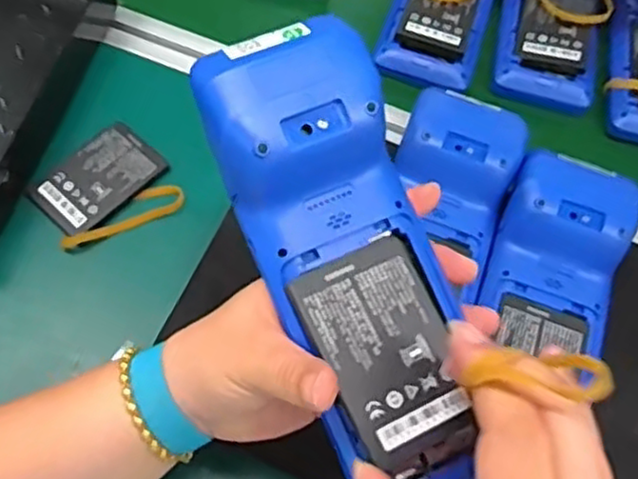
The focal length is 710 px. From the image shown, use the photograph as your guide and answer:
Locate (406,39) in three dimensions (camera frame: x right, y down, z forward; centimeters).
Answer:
(7.2, -16.5, 58.5)

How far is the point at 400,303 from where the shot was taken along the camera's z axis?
32.5 centimetres

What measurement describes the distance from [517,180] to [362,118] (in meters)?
0.217

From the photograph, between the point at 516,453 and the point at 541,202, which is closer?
the point at 516,453

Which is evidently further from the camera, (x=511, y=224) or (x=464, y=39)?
(x=464, y=39)

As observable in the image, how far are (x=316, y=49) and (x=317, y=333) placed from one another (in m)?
0.126

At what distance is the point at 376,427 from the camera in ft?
1.009

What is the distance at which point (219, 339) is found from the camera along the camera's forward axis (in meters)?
0.339

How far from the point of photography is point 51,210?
1.607 ft

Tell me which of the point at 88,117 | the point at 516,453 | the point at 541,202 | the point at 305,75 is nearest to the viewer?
the point at 516,453

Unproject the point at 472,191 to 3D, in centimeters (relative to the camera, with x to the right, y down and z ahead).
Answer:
(10.4, -3.3, 49.4)

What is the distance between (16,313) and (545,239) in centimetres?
37.8

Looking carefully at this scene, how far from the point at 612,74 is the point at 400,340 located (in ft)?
1.301

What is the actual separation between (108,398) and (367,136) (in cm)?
18.2

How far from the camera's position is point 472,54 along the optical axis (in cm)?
58.7

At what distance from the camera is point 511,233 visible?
19.37 inches

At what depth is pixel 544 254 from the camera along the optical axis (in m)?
0.487

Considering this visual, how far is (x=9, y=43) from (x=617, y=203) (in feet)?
1.544

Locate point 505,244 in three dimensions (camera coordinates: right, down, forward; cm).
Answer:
(12.6, 0.3, 49.4)

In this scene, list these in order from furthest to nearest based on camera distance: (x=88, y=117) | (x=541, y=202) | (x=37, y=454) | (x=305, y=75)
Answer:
(x=88, y=117) > (x=541, y=202) > (x=37, y=454) > (x=305, y=75)

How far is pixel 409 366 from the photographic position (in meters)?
0.318

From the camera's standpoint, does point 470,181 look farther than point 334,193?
Yes

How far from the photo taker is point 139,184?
0.506 m
